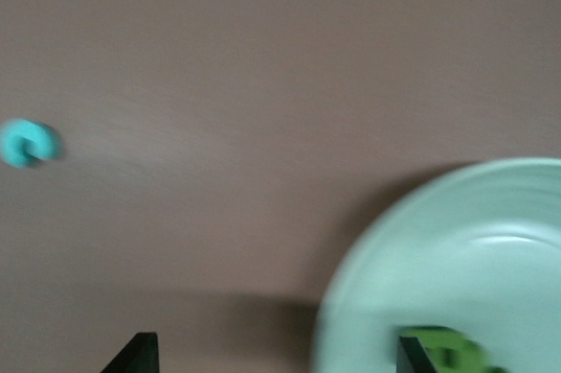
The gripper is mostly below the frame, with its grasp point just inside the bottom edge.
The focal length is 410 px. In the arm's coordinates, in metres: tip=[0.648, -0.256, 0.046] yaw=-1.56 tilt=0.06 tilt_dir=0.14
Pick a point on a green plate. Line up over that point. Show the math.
Green plate: at (511, 252)
Spot straight below the gripper: (285, 315)
Gap right in the image ≈ 0.116 m
Gap up in the image ≈ 0.033 m
Image right, in the arm's axes = (cos(yaw), sin(yaw)) = (cos(-1.56), sin(-1.56)) = (0.011, -1.000)
Image up, in the arm's axes = (-sin(yaw), cos(yaw)) = (1.000, 0.011)
Move = gap right * image right + gap up * image up = 0.116 * (0.011, -1.000) + 0.033 * (1.000, 0.011) = (0.034, -0.116) m
New position = tip + move = (0.648, -0.256) + (0.034, -0.116) = (0.682, -0.372) m
Length of the move = sqrt(0.034^2 + (-0.116)^2) = 0.121 m
Lined up before moving (within 0.02 m)? 0.121 >= 0.02, so no
